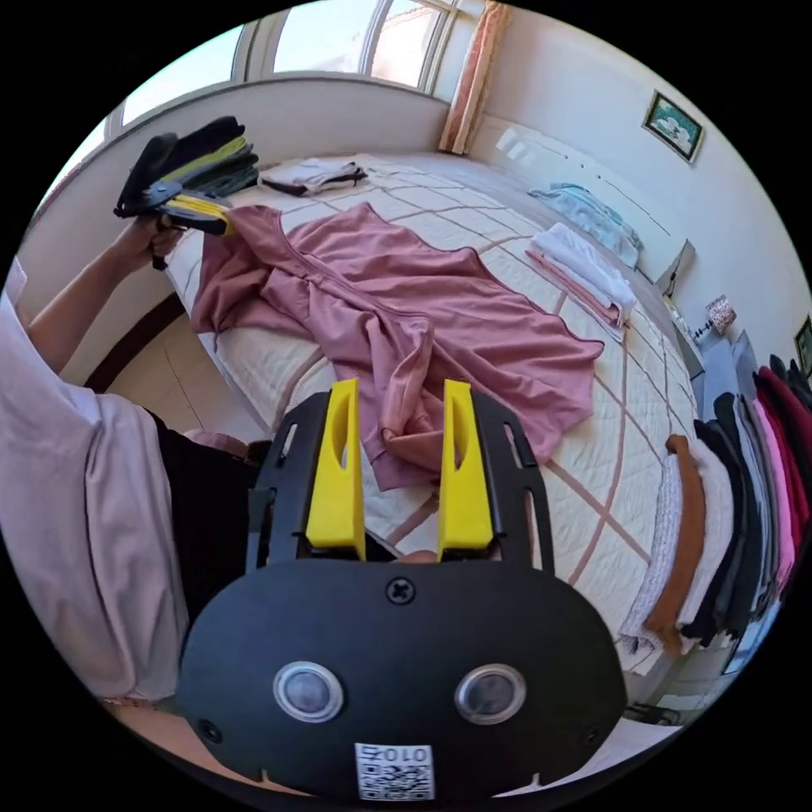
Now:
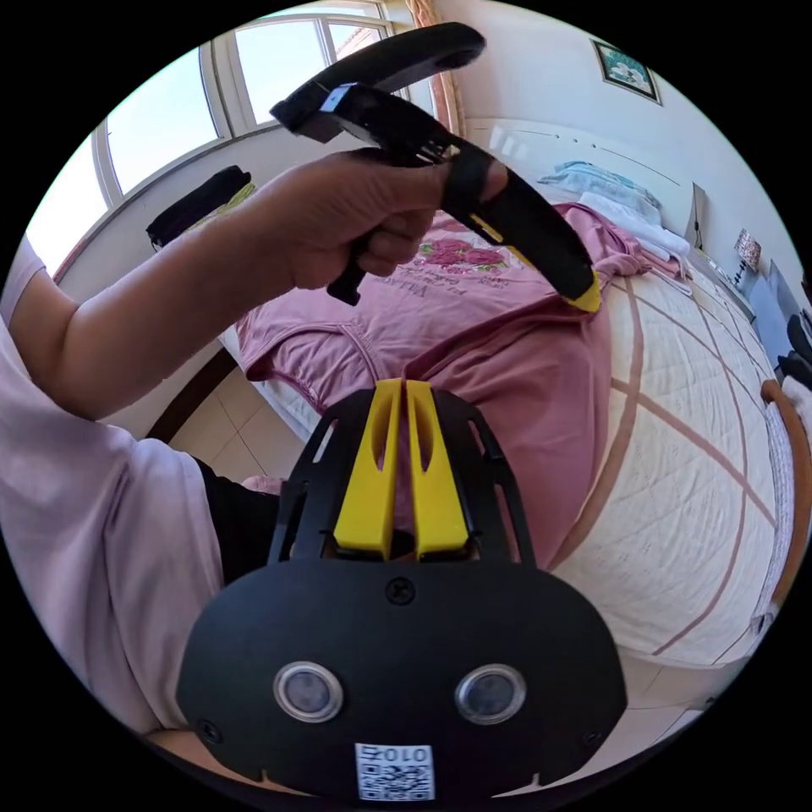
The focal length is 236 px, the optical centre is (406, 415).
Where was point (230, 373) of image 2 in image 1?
[176, 320]
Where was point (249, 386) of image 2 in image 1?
[193, 337]
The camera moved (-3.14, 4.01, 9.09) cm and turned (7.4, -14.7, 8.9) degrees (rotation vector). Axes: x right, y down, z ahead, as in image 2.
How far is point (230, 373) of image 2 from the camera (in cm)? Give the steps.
Same point in image 1: (176, 320)
Lens distortion: too large to triangulate
Estimated depth ≈ 155.4 cm
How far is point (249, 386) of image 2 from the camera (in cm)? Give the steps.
Same point in image 1: (193, 337)
Lens distortion: too large to triangulate
Estimated depth ≈ 141.6 cm
